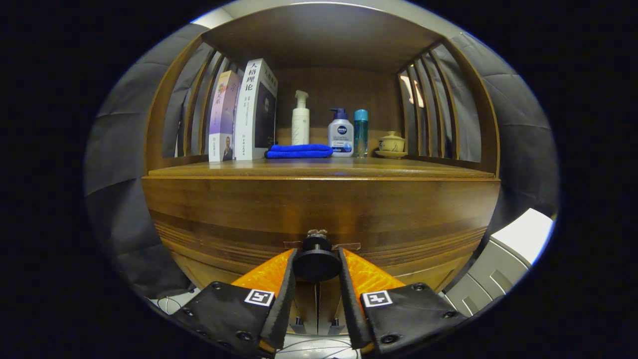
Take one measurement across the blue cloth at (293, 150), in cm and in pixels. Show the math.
Actual size ≈ 13.4 cm
Opposite edges: (266, 151), (332, 150)
Size in pixels = √((332 - 266)² + (151 - 150)²) = 66 px
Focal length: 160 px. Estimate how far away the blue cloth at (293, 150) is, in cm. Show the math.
Distance = focal length × actual size / size in pixels = 160 × 13.4 / 66 = 32.5 cm
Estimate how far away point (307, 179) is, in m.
0.133
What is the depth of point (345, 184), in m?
0.134
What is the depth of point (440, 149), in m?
0.286
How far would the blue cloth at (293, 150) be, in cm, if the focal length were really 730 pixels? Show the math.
Distance = focal length × actual size / size in pixels = 730 × 13.4 / 66 = 148.2 cm
